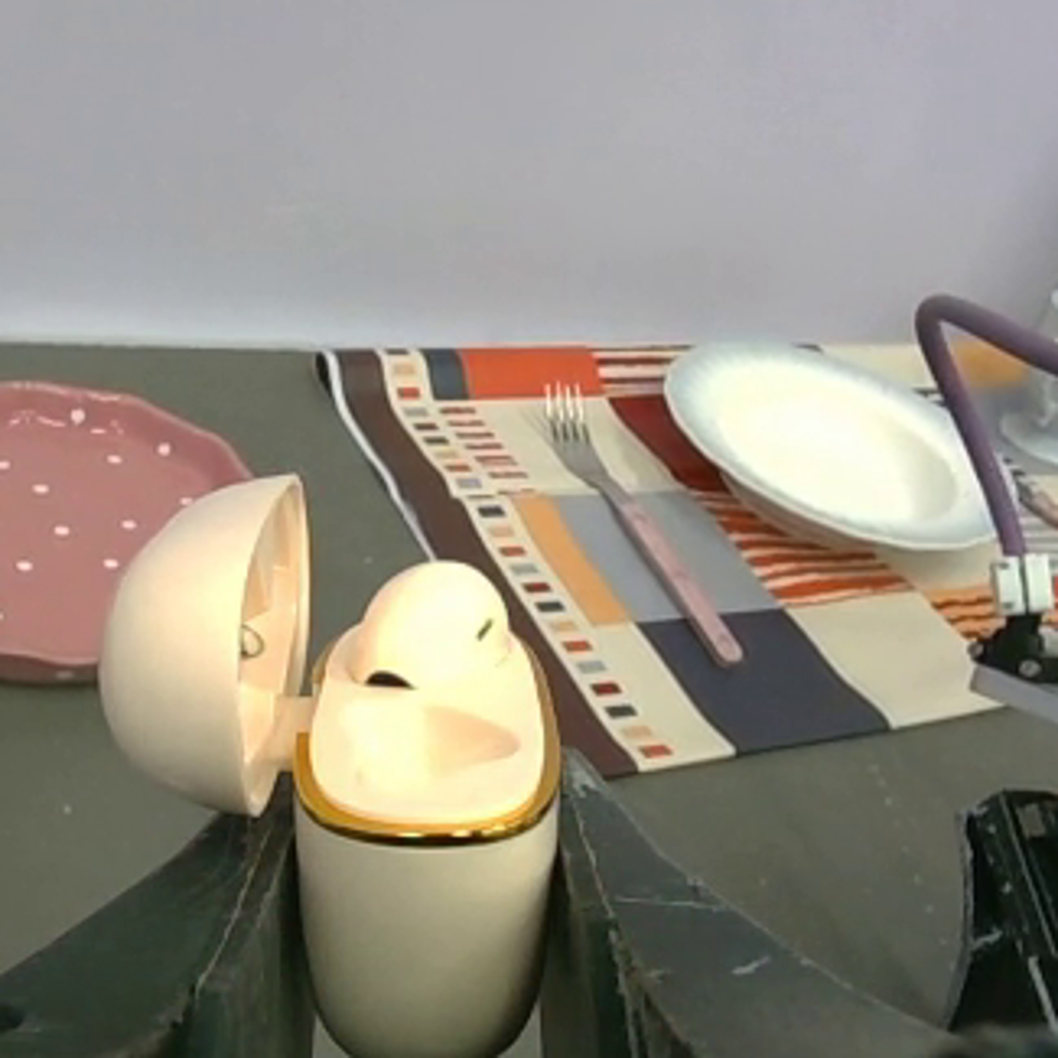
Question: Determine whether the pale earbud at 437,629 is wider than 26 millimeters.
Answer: No

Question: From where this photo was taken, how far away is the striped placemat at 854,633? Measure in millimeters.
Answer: 643 millimeters

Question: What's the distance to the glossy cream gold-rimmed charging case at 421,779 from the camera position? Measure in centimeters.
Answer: 10.8 centimeters

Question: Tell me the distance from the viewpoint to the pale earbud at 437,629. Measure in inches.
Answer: 4.9 inches

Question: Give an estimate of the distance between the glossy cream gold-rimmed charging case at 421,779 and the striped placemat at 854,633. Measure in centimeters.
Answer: 57.9 centimeters

